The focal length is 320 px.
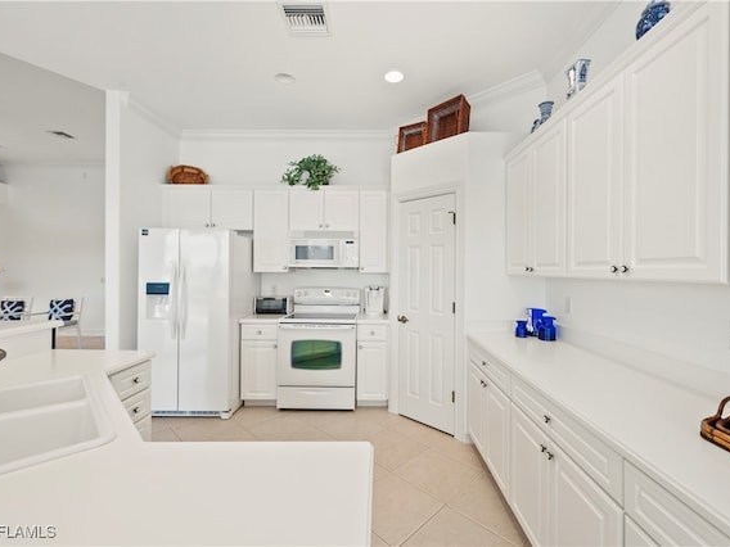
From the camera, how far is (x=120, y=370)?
1714 mm

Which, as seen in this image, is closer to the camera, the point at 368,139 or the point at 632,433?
the point at 632,433

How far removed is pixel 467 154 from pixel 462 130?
307 mm

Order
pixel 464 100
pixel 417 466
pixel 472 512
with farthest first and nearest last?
1. pixel 464 100
2. pixel 417 466
3. pixel 472 512

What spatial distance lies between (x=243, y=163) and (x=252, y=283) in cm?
150

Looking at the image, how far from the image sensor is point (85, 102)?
3.54 metres

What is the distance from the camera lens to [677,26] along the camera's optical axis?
1078 mm

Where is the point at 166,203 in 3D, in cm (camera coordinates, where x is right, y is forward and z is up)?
(-222, 368, 79)

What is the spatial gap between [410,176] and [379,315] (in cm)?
151

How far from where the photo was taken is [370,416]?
10.2 ft

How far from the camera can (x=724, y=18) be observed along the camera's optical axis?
0.93 metres

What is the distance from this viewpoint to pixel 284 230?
3627mm

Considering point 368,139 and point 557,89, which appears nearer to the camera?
point 557,89

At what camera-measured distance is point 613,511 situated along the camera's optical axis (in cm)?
98

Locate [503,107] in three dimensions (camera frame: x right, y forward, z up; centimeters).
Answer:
(128, 286, 153)

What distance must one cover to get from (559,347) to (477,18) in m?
2.21

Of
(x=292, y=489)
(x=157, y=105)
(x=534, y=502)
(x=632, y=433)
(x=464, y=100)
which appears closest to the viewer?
(x=292, y=489)

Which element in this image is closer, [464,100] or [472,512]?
[472,512]

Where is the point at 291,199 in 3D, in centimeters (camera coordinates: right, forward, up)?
(-82, 360, 83)

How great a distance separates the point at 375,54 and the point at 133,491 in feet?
9.17

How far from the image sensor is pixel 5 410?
1.33m

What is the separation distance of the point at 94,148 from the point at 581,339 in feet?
21.9

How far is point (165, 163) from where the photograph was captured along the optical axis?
373 centimetres
